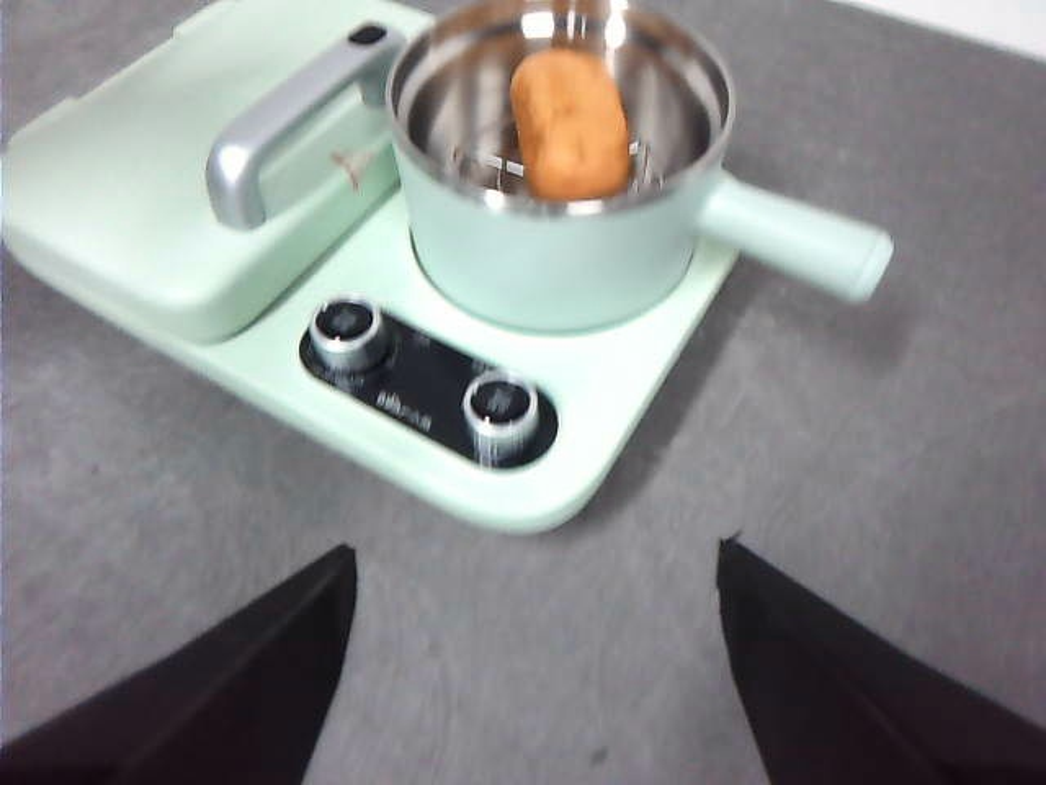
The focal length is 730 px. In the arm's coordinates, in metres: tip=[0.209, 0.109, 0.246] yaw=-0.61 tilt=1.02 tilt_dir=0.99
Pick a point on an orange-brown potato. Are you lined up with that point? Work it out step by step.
Orange-brown potato: at (567, 110)
Where the gripper would land if it went straight down: below the image
Gap right in the image ≈ 0.010 m
Gap up in the image ≈ 0.247 m
Image right, in the arm's axes = (cos(yaw), sin(yaw)) = (cos(-0.61), sin(-0.61)) = (0.820, -0.573)
Image up, in the arm's axes = (-sin(yaw), cos(yaw)) = (0.573, 0.820)
Move = gap right × image right + gap up × image up = 0.010 × (0.820, -0.573) + 0.247 × (0.573, 0.820) = (0.150, 0.197) m
Target = tip + move = (0.209, 0.109) + (0.150, 0.197) = (0.359, 0.306) m
Length of the move = √(0.150² + 0.197²) = 0.248 m
Lined up (within 0.02 m)? 0.248 ≥ 0.02, so no
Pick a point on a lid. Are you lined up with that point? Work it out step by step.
Lid: at (107, 216)
Where the gripper would land if it went straight down: below the image
Gap right in the image ≈ -0.211 m
Gap up in the image ≈ 0.229 m
Image right, in the arm's axes = (cos(yaw), sin(yaw)) = (cos(-0.61), sin(-0.61)) = (0.820, -0.573)
Image up, in the arm's axes = (-sin(yaw), cos(yaw)) = (0.573, 0.820)
Move = gap right × image right + gap up × image up = -0.211 × (0.820, -0.573) + 0.229 × (0.573, 0.820) = (-0.042, 0.309) m
Target = tip + move = (0.209, 0.109) + (-0.042, 0.309) = (0.167, 0.418) m
Length of the move = √((-0.042)² + 0.309²) = 0.312 m
Lined up (within 0.02 m)? 0.312 ≥ 0.02, so no
